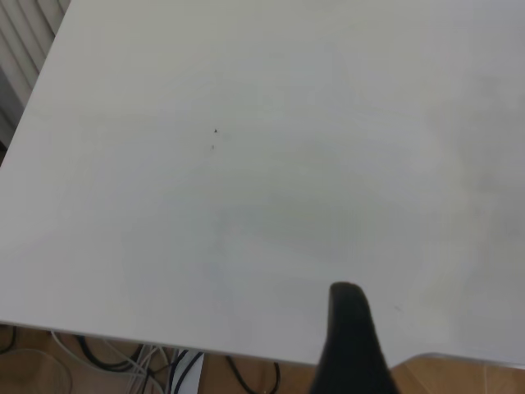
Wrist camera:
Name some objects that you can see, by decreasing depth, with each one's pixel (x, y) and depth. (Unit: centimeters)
- black cable: [124, 366], 124.8 cm
- black cable: [230, 361], 124.1 cm
- white radiator: [29, 29], 74.2 cm

